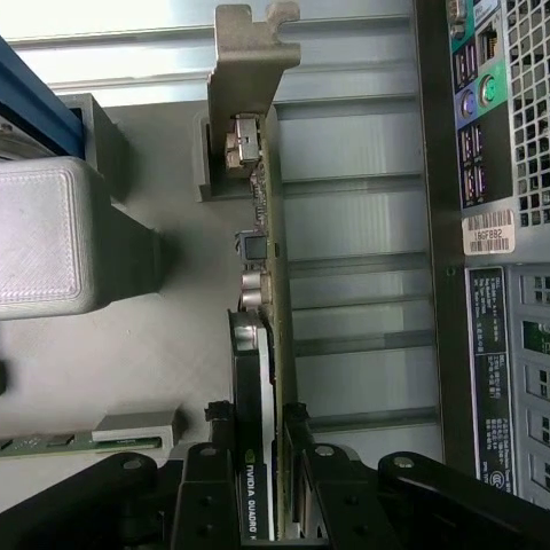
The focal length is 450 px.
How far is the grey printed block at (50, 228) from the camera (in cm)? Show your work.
True size ≈ 2.8 cm
Opposite edges: (44, 159), (58, 315)
Size in the image = √((58 - 44)² + (315 - 159)²) = 157 px
Depth = focal length × true size / size in the image = 450 × 2.8 / 157 = 8.0 cm
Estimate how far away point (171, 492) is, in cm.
9.7
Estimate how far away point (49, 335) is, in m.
0.220
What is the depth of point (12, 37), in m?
0.221
